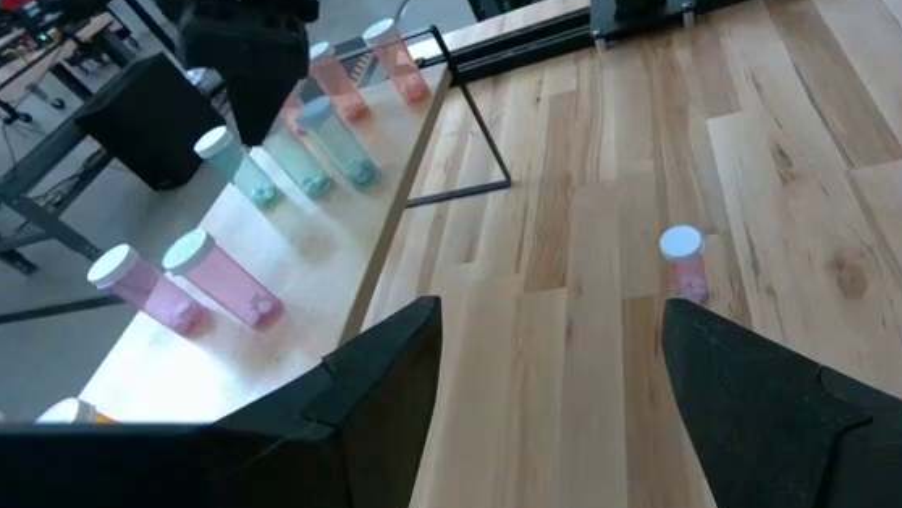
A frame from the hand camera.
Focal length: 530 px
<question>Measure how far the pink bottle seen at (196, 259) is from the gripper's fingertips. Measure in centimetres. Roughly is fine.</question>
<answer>24</answer>
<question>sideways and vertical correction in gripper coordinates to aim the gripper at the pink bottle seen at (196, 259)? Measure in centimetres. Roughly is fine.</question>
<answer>left by 18 / down by 5</answer>
